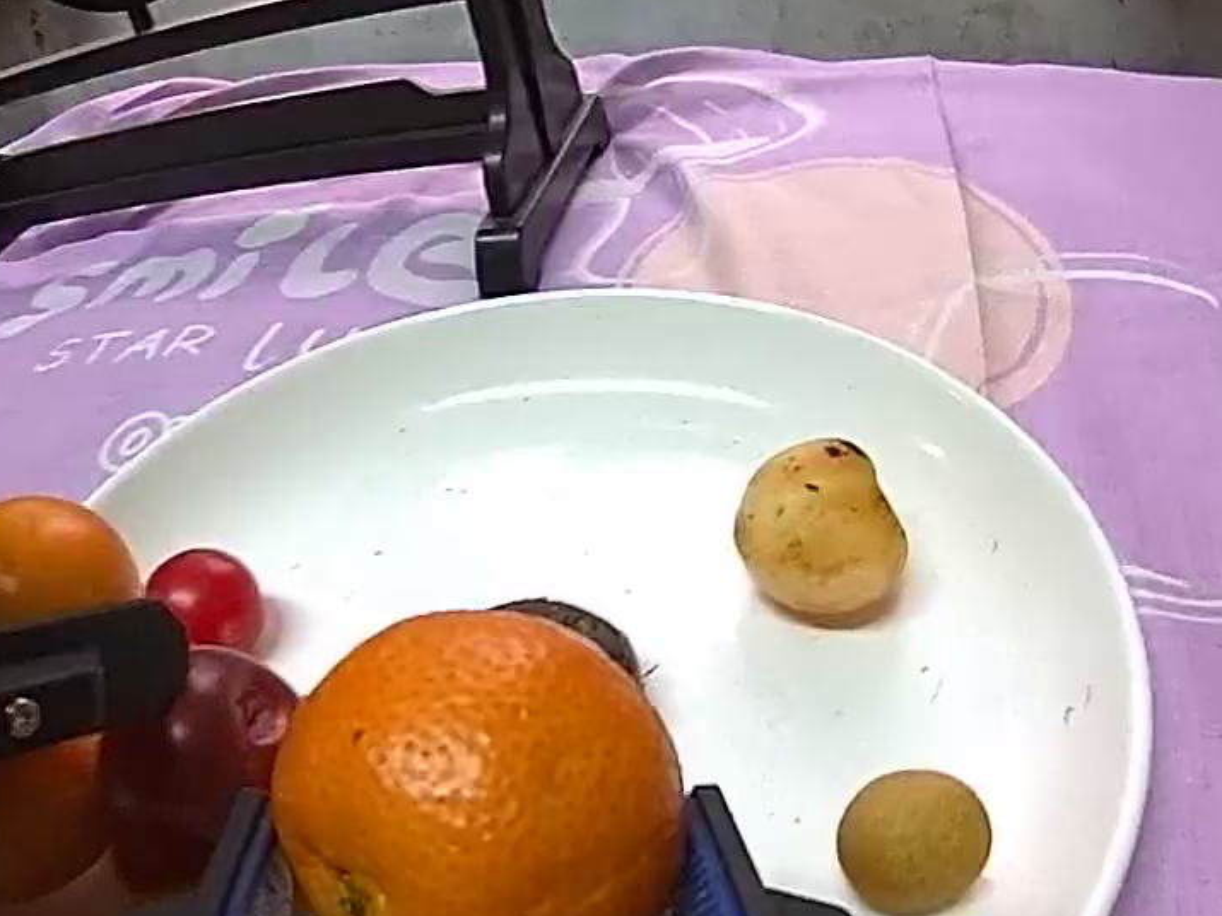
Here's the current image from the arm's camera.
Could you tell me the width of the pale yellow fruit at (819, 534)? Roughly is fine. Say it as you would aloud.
three centimetres
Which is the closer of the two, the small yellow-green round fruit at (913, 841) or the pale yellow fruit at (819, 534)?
the small yellow-green round fruit
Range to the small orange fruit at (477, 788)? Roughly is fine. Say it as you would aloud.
ten centimetres
